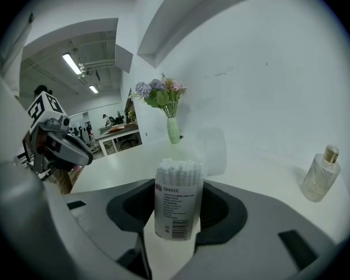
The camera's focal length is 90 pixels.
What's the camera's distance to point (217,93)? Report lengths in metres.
0.310

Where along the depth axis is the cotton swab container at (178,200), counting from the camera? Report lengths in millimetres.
68

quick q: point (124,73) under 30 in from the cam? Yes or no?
no

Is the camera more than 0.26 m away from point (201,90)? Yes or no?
yes

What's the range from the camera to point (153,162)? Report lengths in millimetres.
300

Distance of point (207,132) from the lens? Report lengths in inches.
16.1

